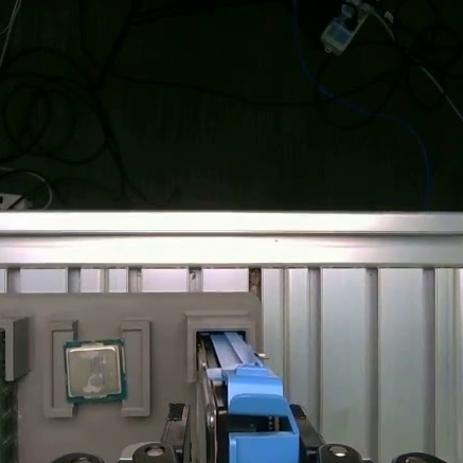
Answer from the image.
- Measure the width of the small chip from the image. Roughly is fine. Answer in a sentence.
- The small chip is approximately 34 mm in width.
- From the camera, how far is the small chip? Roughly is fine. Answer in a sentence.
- The scene depth at the small chip is 253 mm.
